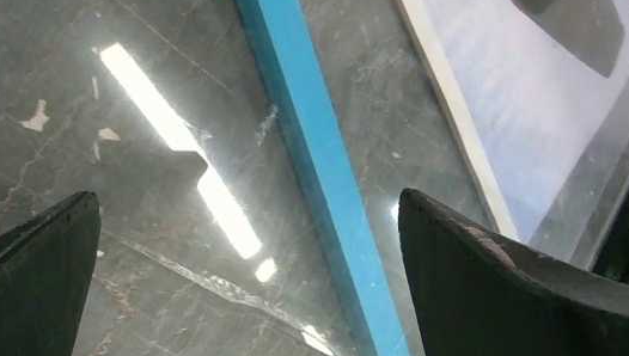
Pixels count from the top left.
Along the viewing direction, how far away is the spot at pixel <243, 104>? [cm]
21.5

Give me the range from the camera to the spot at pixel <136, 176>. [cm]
18.6

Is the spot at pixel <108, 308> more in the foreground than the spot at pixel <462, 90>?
Yes

